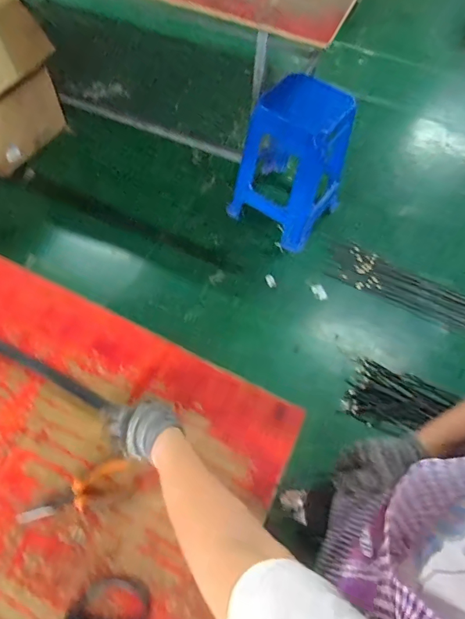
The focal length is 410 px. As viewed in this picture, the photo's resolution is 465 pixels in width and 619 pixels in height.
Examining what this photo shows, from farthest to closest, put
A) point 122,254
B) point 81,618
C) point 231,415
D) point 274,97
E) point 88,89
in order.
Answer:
point 88,89 → point 122,254 → point 274,97 → point 231,415 → point 81,618

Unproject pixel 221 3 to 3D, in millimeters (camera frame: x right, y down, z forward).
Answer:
(-35, -1003, 1328)

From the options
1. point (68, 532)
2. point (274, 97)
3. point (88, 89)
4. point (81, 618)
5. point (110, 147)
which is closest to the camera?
point (81, 618)

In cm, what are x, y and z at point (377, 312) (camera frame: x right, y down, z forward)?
(61.7, 1.4, 172.6)

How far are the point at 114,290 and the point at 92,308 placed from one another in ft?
3.020

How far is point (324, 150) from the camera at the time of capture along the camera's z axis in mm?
1645

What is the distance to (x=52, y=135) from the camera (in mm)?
1890

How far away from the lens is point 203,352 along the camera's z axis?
161.7 cm

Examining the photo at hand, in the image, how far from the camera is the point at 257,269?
172.2 centimetres

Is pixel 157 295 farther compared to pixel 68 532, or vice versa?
pixel 157 295

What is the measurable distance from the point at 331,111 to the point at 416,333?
0.948 m

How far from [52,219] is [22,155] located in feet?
1.440

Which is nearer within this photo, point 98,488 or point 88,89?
point 98,488

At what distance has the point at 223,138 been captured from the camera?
2.283 meters

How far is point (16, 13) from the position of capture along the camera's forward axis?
1596 millimetres

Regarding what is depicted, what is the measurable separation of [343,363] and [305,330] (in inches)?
7.81

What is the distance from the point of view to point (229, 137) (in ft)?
7.423

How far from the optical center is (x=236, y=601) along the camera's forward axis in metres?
0.309

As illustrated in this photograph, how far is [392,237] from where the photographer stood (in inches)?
82.42

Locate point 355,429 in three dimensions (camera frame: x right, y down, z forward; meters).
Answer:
(0.437, 0.428, 1.441)

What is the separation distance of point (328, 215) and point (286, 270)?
0.487 meters

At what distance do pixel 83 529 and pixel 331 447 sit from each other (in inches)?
39.65

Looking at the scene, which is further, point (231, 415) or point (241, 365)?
point (241, 365)
